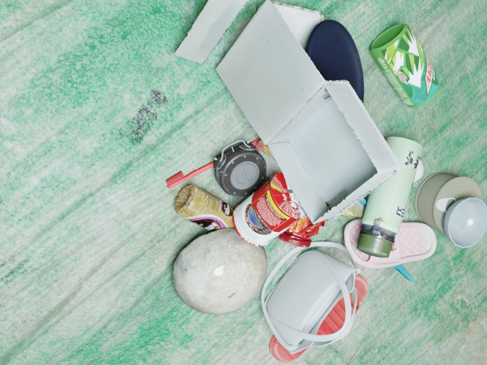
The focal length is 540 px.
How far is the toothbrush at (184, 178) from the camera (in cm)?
95.7
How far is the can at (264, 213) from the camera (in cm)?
92.5
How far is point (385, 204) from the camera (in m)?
1.003
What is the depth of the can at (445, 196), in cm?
116.2
